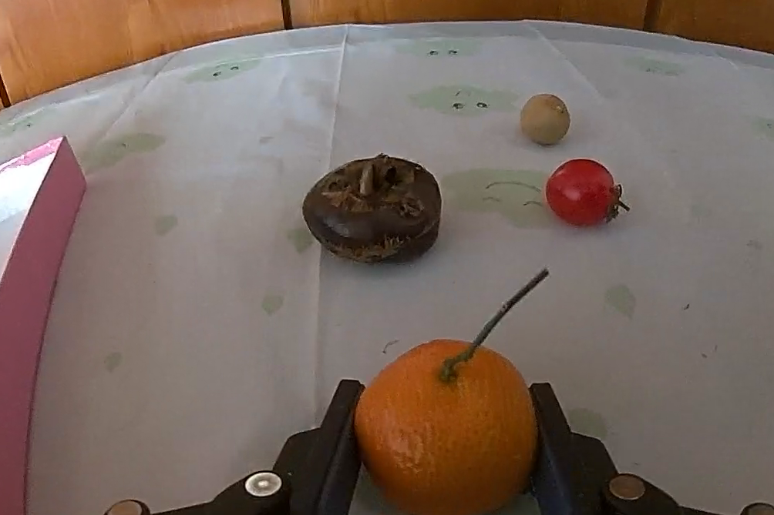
Q: After a quarter turn clockwise, is the dark brown fruit at (375, 209) below or above the small tan fruit at (543, 118)?
A: Above.
Q: To find the small tan fruit at (543, 118) in the image after spotting the dark brown fruit at (375, 209), should I look left or right?
A: Right.
Q: If depth is the z coordinate along the optical axis, pointing away from the lens, is the depth of the small tan fruit at (543, 118) lower than that of the dark brown fruit at (375, 209)?
A: No.
